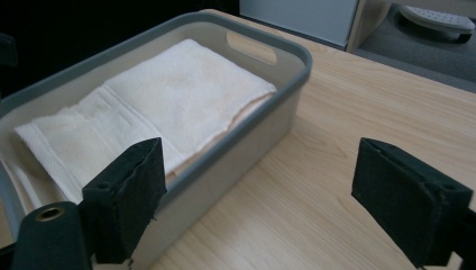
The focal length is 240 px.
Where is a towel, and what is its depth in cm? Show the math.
Location: (179, 98)
Edges: (49, 173), (245, 70)
Apparent span = √((245 − 49)² + (173 − 70)²) = 221 px
Physical span ≈ 21.2 cm
Distance from the camera = focal length × physical span / apparent span = 240 × 21.2 / 221 = 23.0 cm
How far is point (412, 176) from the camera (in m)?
0.069
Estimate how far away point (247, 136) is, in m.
0.198
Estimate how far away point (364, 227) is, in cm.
21.1
